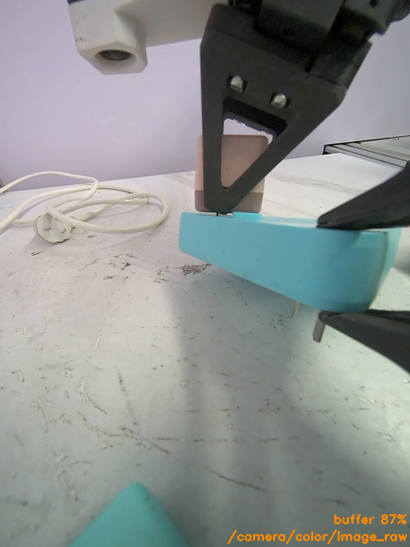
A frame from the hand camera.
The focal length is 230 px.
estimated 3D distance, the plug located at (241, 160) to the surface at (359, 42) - 2.6 inches
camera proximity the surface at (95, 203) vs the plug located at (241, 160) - The plug located at (241, 160)
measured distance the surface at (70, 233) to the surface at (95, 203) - 2.3 inches
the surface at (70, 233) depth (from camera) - 10.8 inches
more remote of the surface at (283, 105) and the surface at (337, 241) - The surface at (283, 105)
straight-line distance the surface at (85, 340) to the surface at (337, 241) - 5.8 inches
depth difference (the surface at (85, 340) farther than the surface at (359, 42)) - 2.2 inches
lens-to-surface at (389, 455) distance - 3.7 inches
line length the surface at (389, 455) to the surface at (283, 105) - 6.3 inches
